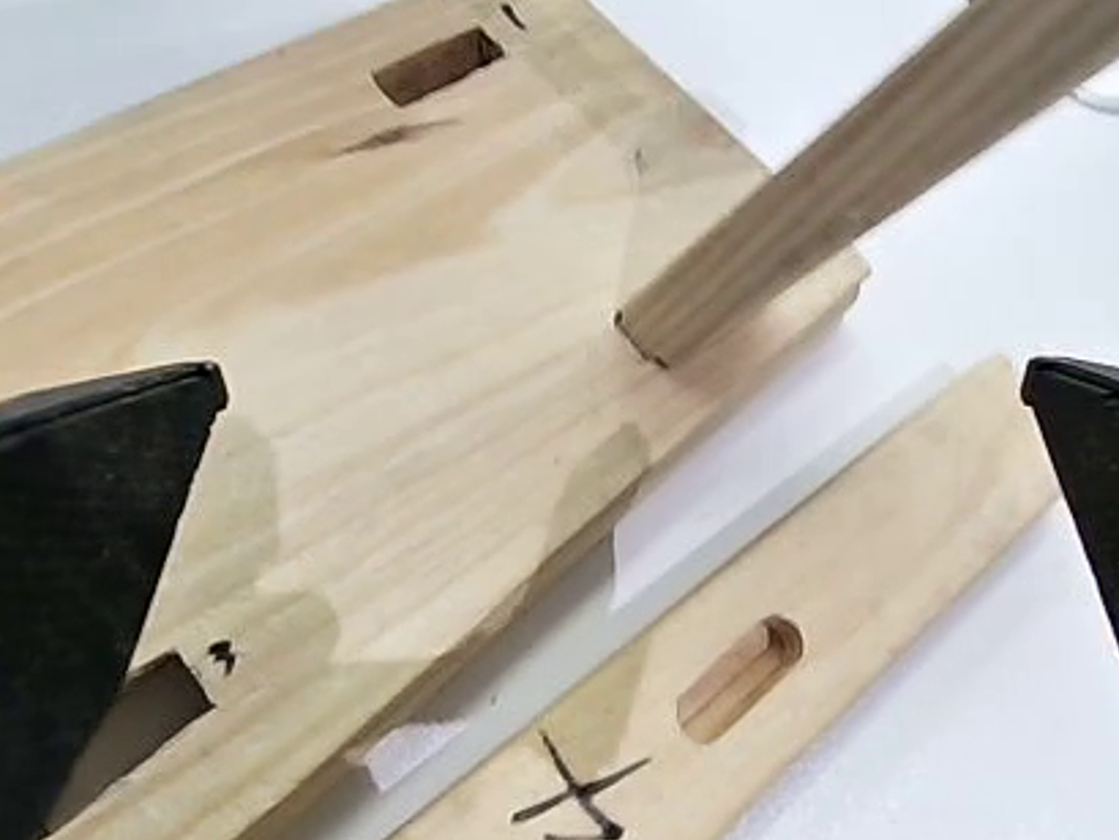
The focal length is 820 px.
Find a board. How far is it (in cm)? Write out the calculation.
Location: (397, 216)
Edge pixels: (66, 140), (461, 659)
Size in the image = √((461 - 66)² + (659 - 140)²) = 652 px
Real size ≈ 14.6 cm
Depth = focal length · real size / size in the image = 820 · 14.6 / 652 = 18.4 cm
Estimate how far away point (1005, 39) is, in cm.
11.2
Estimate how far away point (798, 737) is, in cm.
16.6
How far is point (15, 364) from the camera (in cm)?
16.3
